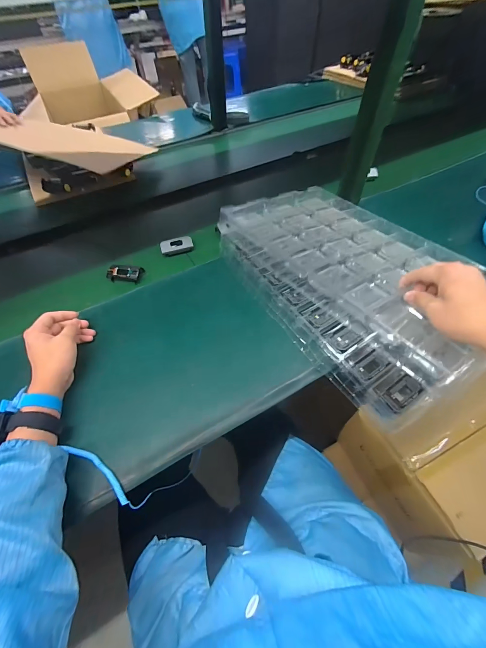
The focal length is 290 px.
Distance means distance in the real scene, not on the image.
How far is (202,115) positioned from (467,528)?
1.515 m

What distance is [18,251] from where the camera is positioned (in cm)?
73.0

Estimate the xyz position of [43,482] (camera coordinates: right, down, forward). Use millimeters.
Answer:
(-243, 193, 350)

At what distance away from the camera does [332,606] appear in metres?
0.240

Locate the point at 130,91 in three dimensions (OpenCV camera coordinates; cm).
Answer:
(-51.9, -107.2, 132.6)

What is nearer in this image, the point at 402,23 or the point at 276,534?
the point at 276,534

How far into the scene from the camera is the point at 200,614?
0.336 m

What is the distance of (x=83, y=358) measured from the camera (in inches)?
19.89

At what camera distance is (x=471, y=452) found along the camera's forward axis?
22.98 inches

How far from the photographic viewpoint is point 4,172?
1061 millimetres

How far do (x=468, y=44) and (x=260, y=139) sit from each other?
99.0 centimetres

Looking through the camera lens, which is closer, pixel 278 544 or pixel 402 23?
pixel 278 544

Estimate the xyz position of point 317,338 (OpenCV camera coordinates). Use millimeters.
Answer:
(132, 25, 505)

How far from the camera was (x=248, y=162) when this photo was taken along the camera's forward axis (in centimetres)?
115.3

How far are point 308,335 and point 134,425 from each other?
1.092ft

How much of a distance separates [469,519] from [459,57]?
1.739 m

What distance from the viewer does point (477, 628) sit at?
18.7 cm

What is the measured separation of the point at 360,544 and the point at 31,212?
1.512m

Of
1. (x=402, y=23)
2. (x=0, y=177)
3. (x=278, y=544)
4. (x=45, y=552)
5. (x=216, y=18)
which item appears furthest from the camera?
(x=0, y=177)

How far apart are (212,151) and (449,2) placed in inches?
44.69

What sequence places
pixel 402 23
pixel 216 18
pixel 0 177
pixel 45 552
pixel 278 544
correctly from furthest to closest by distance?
pixel 0 177 → pixel 216 18 → pixel 402 23 → pixel 278 544 → pixel 45 552

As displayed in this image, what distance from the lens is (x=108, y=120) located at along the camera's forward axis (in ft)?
4.117

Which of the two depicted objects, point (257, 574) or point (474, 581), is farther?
point (474, 581)
